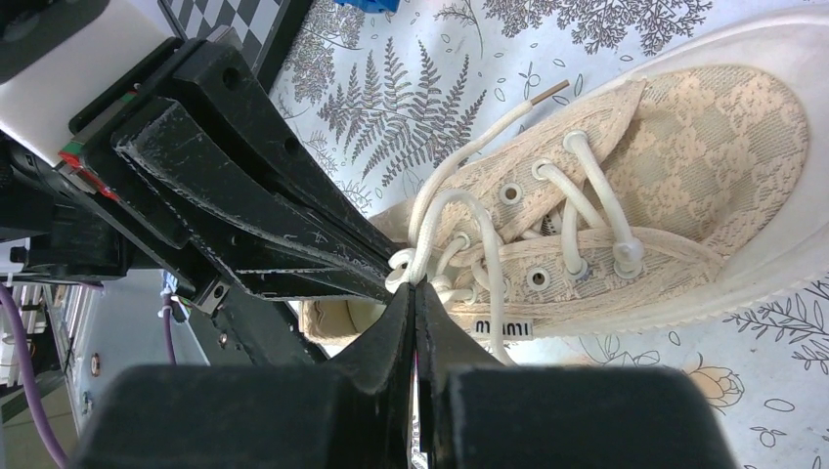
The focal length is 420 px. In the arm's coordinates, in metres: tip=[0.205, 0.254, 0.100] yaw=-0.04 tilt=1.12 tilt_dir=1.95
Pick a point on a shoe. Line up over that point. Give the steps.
Shoe: at (643, 215)
Going straight down, the gripper lands at: (472, 288)
Offset right in the picture ≈ 0.065 m
Offset up in the picture ≈ 0.026 m
Picture right, in the arm's axes = (cos(yaw), sin(yaw)) = (cos(-0.04), sin(-0.04)) = (0.999, -0.040)
Picture up, in the arm's axes = (-sin(yaw), cos(yaw)) = (0.040, 0.999)
Move = offset right * picture right + offset up * picture up = 0.065 * (0.999, -0.040) + 0.026 * (0.040, 0.999) = (0.066, 0.023) m
Goal = tip + move = (0.205, 0.254) + (0.066, 0.023) = (0.271, 0.277) m
Distance to move = sqrt(0.066^2 + 0.023^2) = 0.070 m
Already lined up (within 0.02 m)? 0.070 >= 0.02, so no
